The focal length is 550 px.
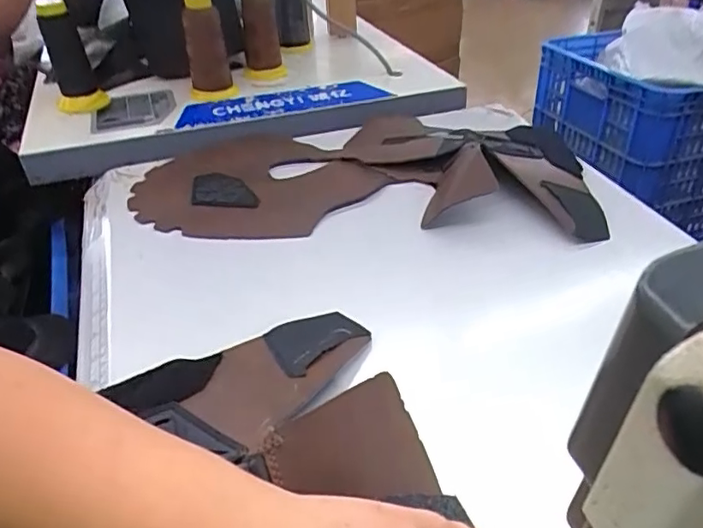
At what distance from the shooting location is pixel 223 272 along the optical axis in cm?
50.7

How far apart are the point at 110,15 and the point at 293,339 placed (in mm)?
607

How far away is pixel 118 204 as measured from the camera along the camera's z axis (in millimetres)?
533

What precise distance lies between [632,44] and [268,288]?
1.040 metres

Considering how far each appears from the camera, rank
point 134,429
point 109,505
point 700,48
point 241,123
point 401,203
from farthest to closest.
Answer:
point 700,48
point 241,123
point 401,203
point 134,429
point 109,505

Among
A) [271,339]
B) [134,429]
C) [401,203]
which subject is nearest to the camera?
[134,429]

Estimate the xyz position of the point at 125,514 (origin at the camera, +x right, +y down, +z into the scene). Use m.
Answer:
(-0.091, 0.101, 0.227)

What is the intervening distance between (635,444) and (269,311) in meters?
0.457

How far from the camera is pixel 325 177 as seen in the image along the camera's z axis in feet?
1.869

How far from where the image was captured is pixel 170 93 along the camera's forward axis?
2.327 feet

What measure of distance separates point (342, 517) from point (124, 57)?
0.747 meters

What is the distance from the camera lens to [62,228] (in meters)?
0.748

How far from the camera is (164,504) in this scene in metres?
0.227

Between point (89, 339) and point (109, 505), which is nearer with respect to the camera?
point (109, 505)

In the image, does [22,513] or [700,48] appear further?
[700,48]

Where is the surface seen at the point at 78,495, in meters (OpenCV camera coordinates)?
(-0.112, 0.095, 0.233)

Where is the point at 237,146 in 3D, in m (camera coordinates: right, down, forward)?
(-0.128, -0.133, 0.630)

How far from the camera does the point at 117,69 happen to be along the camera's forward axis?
801 millimetres

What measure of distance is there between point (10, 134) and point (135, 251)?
587 mm

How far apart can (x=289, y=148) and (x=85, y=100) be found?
0.243m

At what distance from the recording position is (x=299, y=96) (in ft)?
2.211

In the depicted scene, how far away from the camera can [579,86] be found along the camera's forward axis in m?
1.216

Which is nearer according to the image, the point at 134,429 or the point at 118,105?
the point at 134,429
